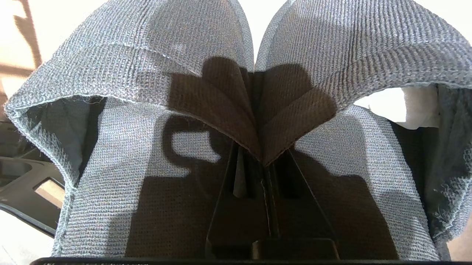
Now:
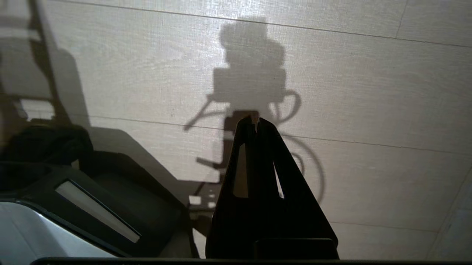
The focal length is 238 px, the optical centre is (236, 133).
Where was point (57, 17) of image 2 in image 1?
out of view
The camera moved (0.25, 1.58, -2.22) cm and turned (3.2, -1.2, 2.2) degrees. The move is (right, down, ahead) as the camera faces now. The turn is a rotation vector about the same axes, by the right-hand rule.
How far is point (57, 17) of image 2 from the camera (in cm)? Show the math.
Same point in image 1: out of view, so can't triangulate
Depth ≈ 39.5 cm
